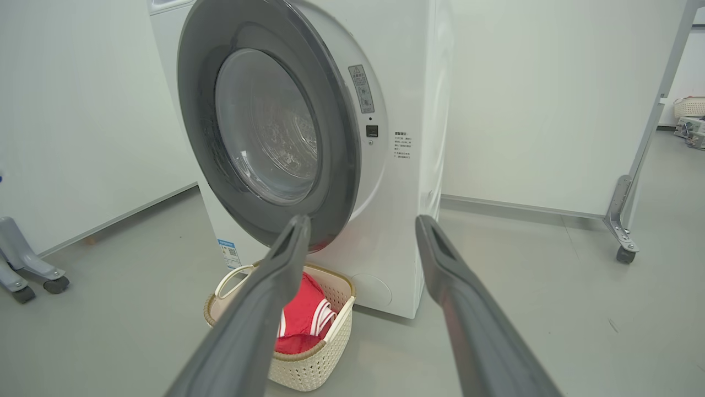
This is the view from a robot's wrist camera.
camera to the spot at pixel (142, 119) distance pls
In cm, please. 103.0
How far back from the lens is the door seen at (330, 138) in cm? 39.0
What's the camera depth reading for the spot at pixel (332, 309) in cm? 60.9
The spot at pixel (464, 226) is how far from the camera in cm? 103.4
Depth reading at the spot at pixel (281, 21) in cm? 37.0
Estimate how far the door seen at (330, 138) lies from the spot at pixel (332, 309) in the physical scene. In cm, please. 38.6
